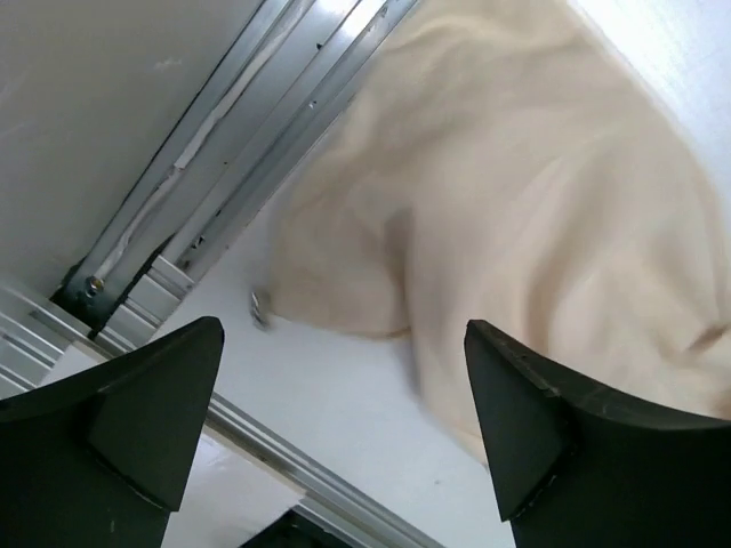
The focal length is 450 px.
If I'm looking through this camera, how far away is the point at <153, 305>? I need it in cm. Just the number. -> 27.8
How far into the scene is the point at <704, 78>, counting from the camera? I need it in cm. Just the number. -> 19.4
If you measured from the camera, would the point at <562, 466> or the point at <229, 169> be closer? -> point at <562, 466>
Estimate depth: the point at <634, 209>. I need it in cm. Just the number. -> 22.0
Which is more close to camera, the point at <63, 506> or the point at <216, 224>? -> point at <63, 506>
